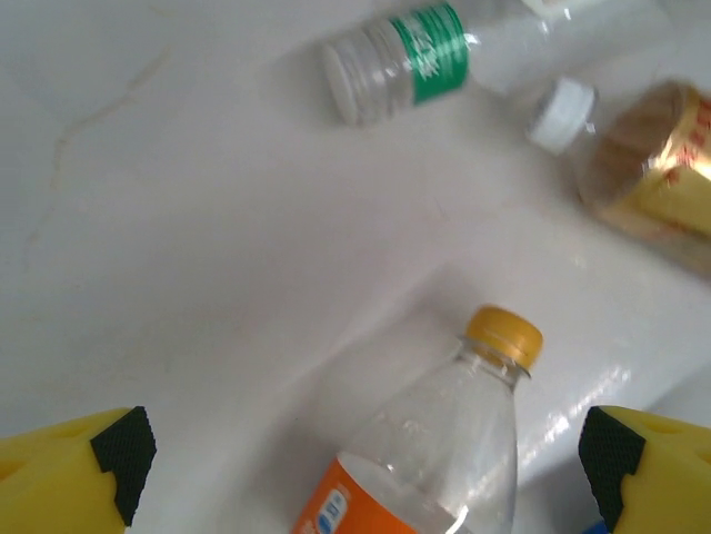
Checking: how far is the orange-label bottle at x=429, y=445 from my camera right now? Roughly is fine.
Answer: Approx. 16 centimetres.
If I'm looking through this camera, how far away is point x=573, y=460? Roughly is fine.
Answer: Approx. 21 centimetres.
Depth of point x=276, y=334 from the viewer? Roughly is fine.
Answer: Approx. 21 centimetres.
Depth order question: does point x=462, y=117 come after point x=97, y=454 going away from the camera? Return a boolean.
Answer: True
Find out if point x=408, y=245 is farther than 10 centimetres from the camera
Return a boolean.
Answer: True
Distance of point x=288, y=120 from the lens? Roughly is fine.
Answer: Approx. 23 centimetres.
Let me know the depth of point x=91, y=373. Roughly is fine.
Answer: Approx. 20 centimetres.
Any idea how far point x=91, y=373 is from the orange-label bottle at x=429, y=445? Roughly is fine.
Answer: Approx. 16 centimetres.
